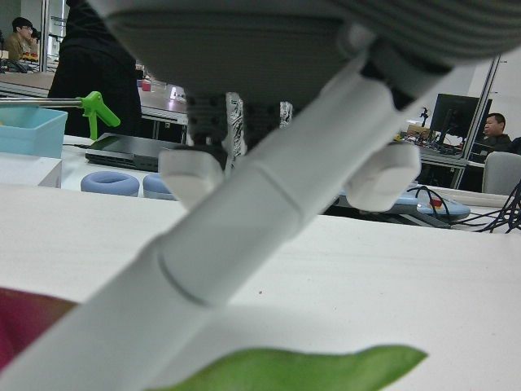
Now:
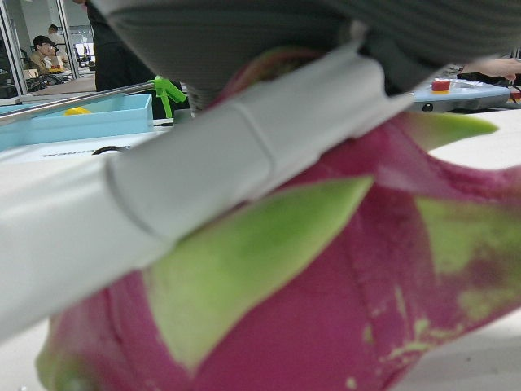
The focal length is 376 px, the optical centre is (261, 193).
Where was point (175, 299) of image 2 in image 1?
out of view
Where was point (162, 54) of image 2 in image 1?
on the gripper
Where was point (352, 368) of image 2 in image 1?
out of view
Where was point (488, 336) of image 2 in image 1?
out of view
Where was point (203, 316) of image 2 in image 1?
out of view
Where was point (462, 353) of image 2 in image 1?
out of view
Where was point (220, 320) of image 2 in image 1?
out of view
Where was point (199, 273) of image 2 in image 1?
out of view
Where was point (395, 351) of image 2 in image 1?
out of view
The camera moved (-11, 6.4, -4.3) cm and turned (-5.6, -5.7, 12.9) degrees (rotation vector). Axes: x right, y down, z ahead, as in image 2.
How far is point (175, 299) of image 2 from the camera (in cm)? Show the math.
In image 1: out of view, so can't triangulate
Estimated depth ≈ 6.8 cm
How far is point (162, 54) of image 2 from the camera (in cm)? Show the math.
In image 1: it moves with the camera, so can't triangulate
Estimated depth ≈ 8.5 cm
